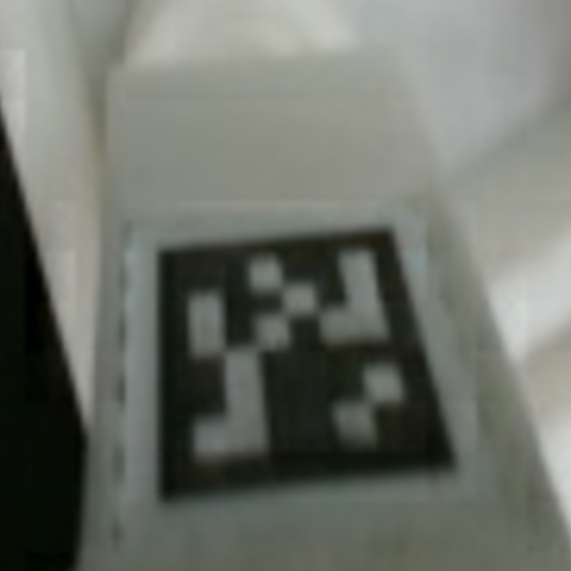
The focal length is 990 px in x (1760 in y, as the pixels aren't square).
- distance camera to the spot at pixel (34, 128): 11.7 centimetres
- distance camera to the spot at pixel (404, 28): 14.9 centimetres
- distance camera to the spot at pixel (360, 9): 14.7 centimetres
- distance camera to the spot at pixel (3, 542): 15.3 centimetres
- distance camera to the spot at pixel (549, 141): 14.8 centimetres
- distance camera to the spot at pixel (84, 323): 12.3 centimetres
